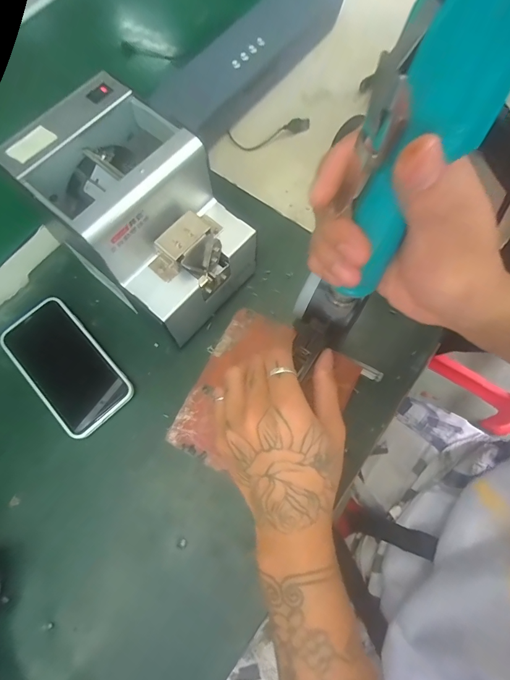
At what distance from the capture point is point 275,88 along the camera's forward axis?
50.2 centimetres

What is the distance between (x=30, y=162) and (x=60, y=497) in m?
0.29

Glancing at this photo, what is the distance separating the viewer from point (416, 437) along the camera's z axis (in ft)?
1.71

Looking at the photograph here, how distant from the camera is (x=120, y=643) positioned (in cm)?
31.0

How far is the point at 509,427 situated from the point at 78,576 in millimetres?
1133

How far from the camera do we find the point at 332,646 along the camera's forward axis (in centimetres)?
23.8

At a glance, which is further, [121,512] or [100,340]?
[100,340]

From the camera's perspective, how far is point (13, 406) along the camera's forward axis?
376 millimetres

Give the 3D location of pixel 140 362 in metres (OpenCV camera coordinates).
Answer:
(-0.120, 0.024, 0.388)

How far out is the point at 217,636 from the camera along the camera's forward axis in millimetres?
312

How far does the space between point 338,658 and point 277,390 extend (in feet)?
0.57

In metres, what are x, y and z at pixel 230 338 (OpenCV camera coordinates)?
(-0.023, -0.002, 0.354)

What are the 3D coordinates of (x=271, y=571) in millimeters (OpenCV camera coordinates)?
(11, 162, 259)

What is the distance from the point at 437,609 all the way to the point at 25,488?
385mm

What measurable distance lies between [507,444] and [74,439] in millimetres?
507

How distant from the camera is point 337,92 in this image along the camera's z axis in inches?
20.05

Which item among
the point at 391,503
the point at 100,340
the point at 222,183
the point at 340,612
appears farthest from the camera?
the point at 391,503

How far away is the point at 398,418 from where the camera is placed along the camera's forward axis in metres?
0.54

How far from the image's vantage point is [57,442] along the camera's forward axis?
0.35 m

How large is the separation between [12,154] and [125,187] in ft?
0.31

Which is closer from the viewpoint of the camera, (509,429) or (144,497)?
(144,497)

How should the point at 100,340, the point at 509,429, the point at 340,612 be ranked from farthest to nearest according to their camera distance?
the point at 509,429
the point at 100,340
the point at 340,612

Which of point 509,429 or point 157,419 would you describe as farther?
point 509,429
